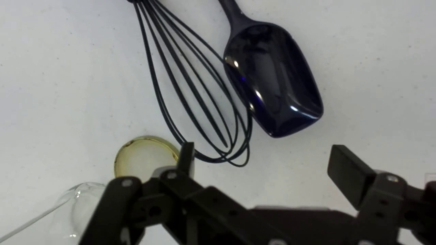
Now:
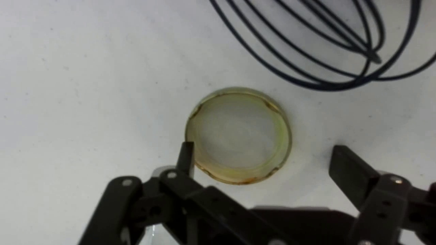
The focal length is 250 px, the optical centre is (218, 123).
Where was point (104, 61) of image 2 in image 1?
[82, 90]
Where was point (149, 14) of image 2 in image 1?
[122, 76]
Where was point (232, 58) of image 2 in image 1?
[162, 120]
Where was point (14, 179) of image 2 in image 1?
out of view
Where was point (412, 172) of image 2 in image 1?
hidden
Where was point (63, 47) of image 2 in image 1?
[59, 72]
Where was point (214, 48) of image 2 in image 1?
[153, 110]
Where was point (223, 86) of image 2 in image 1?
[151, 135]
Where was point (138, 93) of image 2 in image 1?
[96, 118]
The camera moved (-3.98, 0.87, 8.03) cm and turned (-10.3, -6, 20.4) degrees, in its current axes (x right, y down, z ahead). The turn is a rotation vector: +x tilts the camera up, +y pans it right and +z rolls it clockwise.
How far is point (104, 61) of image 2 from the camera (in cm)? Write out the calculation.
In image 1: (82, 90)
Lens distortion: small
Without the rotation = (82, 90) rotated by (10.3, 6, -20.4) degrees = (101, 91)
Disparity in y = 91 − 61 = 30 px
Pixels from centre = 91 − 123 = -32 px
Depth = (focal length × move down − pixels from centre × move ahead) / disparity = (250 × 0.87 − (-32) × 8.03) / 30 = (217.5 − (-256.96)) / 30 = 474.46 / 30 = 15.8 cm
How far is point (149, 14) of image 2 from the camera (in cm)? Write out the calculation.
In image 1: (122, 76)
Lens distortion: small
Without the rotation = (122, 76) rotated by (10.3, 6, -20.4) degrees = (129, 64)
Disparity in y = 64 − 14 = 50 px
Pixels from centre = 64 − 123 = -59 px
Depth = (focal length × move down − pixels from centre × move ahead) / disparity = (250 × 0.87 − (-59) × 8.03) / 50 = (217.5 − (-473.77)) / 50 = 691.27 / 50 = 13.8 cm
